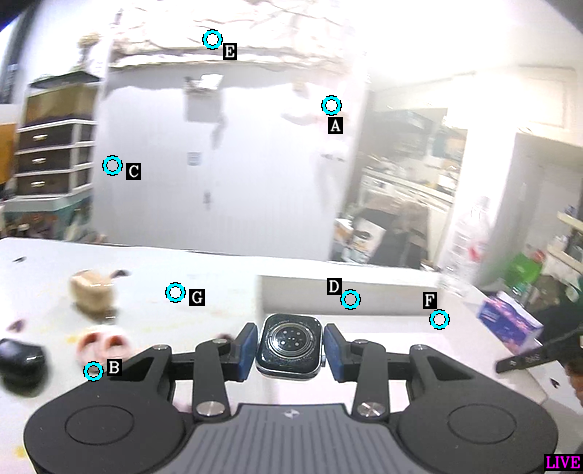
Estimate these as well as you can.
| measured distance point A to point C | 95.7 centimetres |
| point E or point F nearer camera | Point F |
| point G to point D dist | 24.9 centimetres |
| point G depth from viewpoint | 36.1 centimetres |
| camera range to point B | 20.1 centimetres |
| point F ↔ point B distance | 49.1 centimetres |
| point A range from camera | 97.9 centimetres |
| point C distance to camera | 91.7 centimetres |
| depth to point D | 38.1 centimetres |
